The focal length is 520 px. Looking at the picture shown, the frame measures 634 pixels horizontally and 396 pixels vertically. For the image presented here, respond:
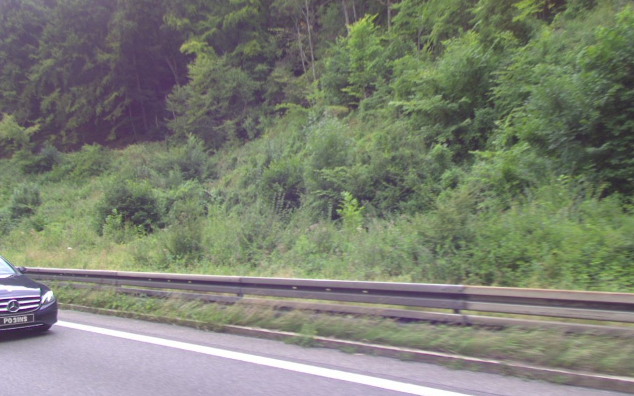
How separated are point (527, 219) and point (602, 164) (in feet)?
18.5

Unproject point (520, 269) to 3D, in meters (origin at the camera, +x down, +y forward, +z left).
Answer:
(1.37, 10.45, -3.95)

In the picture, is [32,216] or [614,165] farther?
[32,216]

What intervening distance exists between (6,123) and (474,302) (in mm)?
86135

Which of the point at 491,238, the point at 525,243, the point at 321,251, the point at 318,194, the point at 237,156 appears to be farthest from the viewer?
the point at 237,156

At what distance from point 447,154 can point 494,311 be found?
56.5 feet

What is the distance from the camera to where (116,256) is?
2135 cm

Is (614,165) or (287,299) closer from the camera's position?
(287,299)

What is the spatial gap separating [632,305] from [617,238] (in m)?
5.36

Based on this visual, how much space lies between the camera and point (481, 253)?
11.2m

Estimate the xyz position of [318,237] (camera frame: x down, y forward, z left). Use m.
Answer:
(1.31, 17.37, -0.03)

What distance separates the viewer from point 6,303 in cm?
921

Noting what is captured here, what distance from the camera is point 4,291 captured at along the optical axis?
9.37m

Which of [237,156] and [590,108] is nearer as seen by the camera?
[590,108]

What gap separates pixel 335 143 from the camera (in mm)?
26400

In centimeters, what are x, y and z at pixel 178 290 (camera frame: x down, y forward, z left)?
(176, 988, 274)

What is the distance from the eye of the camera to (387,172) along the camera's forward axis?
80.2 ft

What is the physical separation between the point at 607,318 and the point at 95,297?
9.67 m

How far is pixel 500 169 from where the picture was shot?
65.6ft

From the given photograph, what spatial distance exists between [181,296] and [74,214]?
45.4m

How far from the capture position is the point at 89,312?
34.5ft

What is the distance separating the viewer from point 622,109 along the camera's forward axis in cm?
1529

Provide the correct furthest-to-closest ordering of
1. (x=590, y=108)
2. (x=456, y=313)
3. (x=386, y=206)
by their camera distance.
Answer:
(x=386, y=206), (x=590, y=108), (x=456, y=313)
